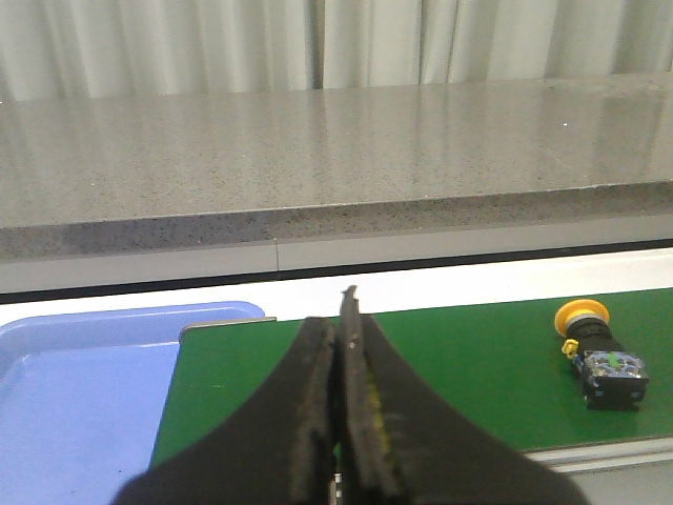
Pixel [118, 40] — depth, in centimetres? 113.9 cm.
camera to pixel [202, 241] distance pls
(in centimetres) 58.9 cm.
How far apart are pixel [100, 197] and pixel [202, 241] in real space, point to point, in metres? 0.145 m.
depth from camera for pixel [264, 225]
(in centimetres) 58.9 cm.
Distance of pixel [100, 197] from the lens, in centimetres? 62.4 cm.
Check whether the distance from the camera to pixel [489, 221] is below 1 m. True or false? True.
